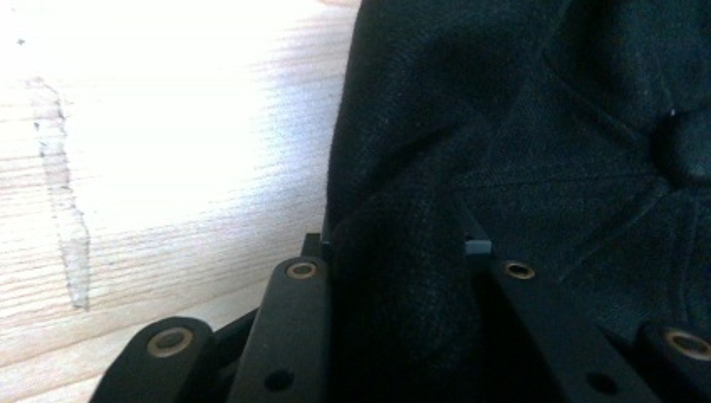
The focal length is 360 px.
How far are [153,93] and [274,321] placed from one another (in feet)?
0.340

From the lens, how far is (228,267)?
0.121 meters

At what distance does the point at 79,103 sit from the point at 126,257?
55 mm

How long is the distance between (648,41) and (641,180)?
0.063 m

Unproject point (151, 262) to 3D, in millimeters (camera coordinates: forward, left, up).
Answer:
(118, 66, -20)

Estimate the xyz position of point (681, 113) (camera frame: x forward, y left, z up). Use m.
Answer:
(0.161, -0.147, 0.039)

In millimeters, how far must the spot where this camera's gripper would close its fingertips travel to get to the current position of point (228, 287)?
57

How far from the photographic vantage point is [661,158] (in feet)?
0.509

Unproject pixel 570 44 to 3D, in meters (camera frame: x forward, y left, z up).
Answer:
(0.159, -0.096, 0.069)

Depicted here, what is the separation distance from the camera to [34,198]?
0.116 metres

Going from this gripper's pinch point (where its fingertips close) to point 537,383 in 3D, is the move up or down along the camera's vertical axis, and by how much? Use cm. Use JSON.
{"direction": "down", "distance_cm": 2.1}

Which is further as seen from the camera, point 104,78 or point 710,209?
point 710,209

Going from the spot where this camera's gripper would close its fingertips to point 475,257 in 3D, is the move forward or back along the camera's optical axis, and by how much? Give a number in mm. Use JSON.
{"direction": "back", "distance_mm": 32}

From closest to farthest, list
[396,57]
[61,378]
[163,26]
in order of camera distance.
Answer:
[396,57]
[61,378]
[163,26]

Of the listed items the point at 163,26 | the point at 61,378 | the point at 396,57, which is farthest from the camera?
the point at 163,26

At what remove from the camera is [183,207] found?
122 millimetres

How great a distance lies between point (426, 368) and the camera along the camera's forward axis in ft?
0.208

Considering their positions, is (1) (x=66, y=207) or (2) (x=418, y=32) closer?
(2) (x=418, y=32)

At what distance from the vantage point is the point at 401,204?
0.243ft

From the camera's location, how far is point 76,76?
4.87 inches

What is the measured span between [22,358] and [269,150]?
9.7 centimetres

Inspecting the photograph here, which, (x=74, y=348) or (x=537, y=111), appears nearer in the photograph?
(x=74, y=348)

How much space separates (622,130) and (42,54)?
0.745 ft

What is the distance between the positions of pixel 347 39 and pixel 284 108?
1.48 inches

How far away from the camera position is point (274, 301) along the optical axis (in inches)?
2.65

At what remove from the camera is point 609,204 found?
0.150 meters

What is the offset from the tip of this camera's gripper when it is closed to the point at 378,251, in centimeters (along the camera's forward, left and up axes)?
(-3.8, 0.6, -0.4)
